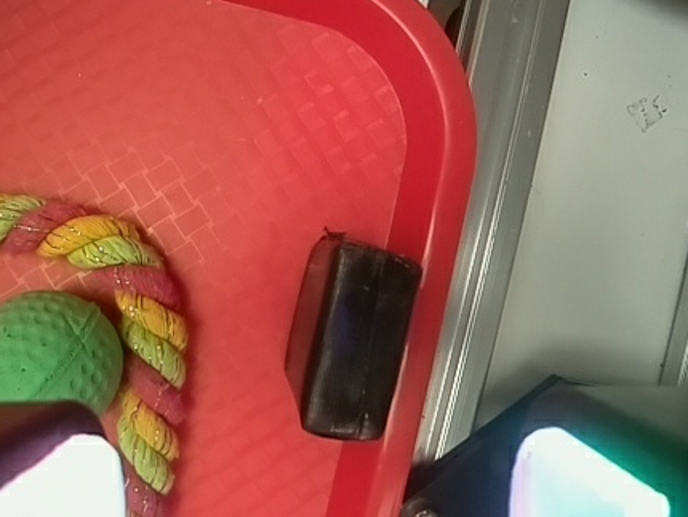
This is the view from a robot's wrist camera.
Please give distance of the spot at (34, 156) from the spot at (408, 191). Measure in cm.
12.0 centimeters or so.

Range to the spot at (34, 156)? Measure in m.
0.157 meters.

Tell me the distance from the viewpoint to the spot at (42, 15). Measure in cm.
Around 15.7 centimeters.

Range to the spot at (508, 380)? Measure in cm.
Looks like 19.1 centimeters.

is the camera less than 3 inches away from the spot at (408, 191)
Nope.

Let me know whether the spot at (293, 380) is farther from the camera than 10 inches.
Nope.

